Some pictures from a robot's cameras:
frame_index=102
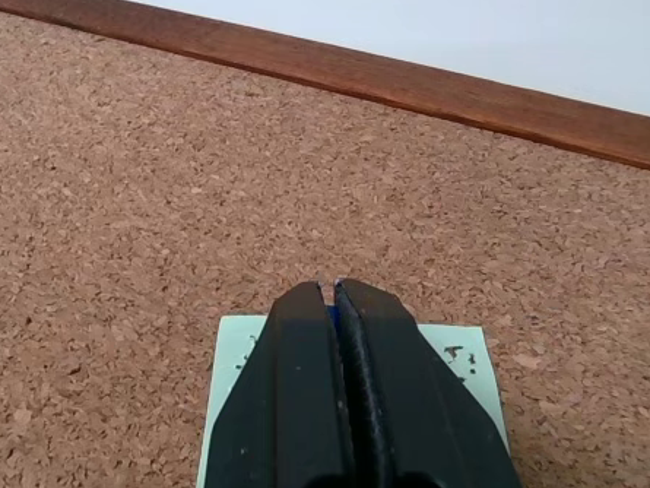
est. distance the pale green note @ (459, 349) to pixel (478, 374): 0.2 inches
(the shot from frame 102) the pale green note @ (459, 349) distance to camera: 4.3 inches
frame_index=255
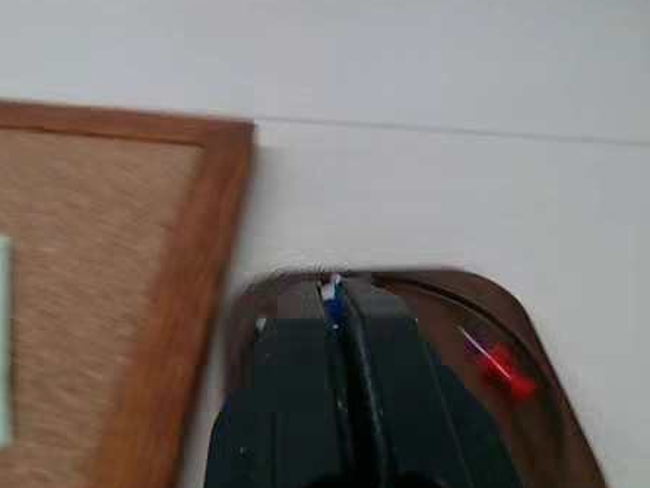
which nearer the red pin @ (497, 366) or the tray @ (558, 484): the tray
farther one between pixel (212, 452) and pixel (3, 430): pixel (3, 430)
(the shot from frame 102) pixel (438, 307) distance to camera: 4.5 inches
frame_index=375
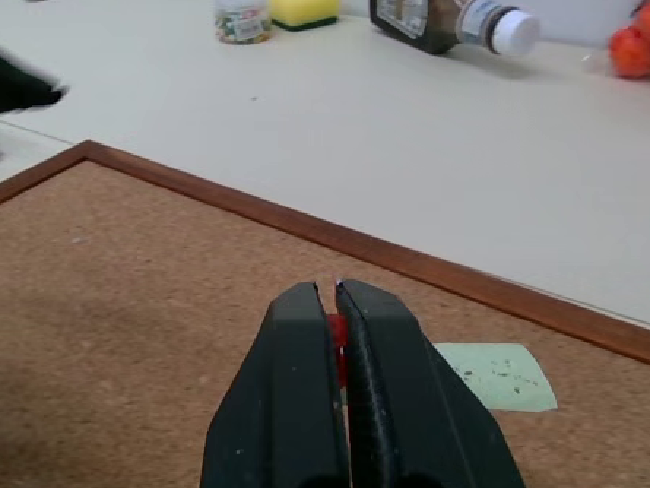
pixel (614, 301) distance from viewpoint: 10.7 inches
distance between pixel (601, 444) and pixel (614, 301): 3.8 inches
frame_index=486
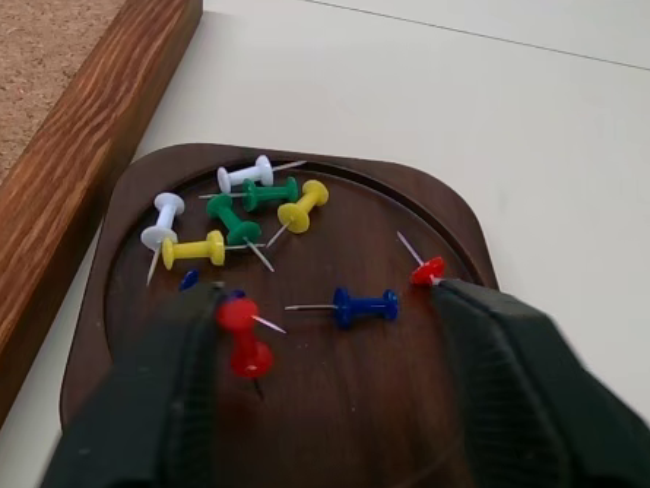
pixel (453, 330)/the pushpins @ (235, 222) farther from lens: the pushpins @ (235, 222)
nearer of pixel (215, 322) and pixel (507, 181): pixel (215, 322)
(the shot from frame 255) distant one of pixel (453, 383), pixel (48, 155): pixel (48, 155)
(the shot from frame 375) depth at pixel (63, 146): 15.2 inches
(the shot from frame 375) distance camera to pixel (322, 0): 24.4 inches
